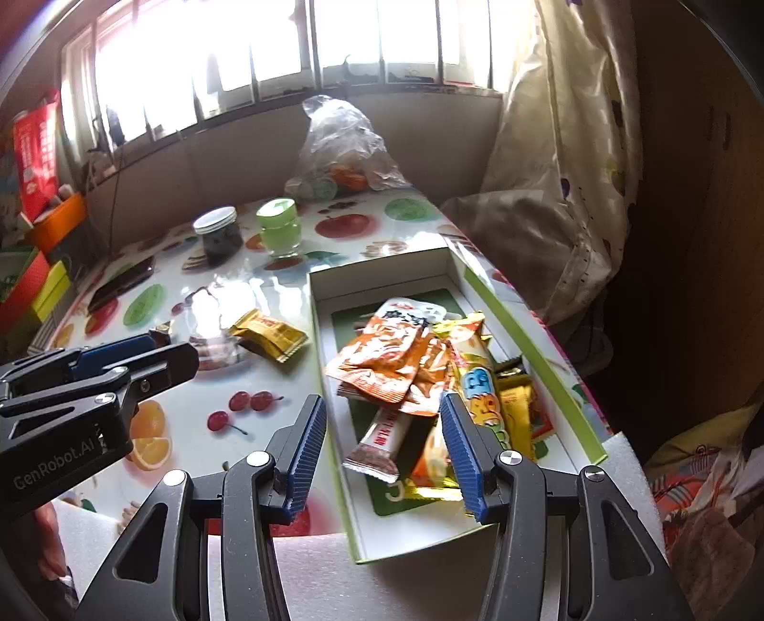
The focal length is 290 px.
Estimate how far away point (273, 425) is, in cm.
19.9
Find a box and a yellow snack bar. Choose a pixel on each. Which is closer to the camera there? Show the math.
Box: pixel (386, 525), depth ≈ 14.1 cm
Yellow snack bar: pixel (277, 337), depth ≈ 23.8 cm
Depths: 14.1 < 23.8
Closer to the camera: box
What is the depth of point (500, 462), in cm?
7.4
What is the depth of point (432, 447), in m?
0.154
